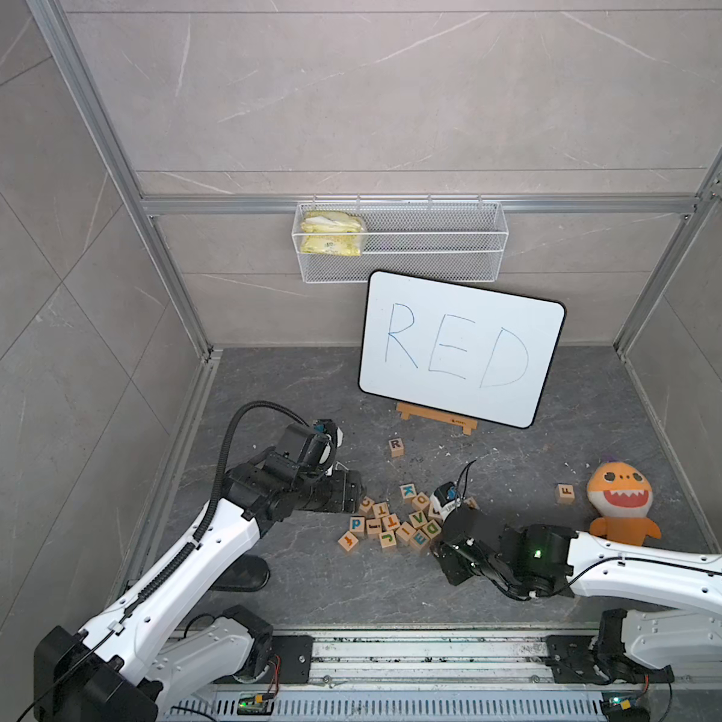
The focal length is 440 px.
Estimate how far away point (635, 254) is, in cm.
105.3
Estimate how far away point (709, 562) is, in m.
0.463
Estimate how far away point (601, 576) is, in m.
0.503
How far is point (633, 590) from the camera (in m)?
0.494
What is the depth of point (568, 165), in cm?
89.2
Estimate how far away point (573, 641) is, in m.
0.765
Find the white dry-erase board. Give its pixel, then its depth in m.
(431, 343), 0.981 m
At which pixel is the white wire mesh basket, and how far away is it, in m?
(341, 240), 0.888 m
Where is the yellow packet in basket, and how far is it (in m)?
(332, 234), 0.888 m
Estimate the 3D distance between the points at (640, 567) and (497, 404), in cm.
50.4
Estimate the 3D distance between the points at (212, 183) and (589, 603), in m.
1.118
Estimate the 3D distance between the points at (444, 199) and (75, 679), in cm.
93.5
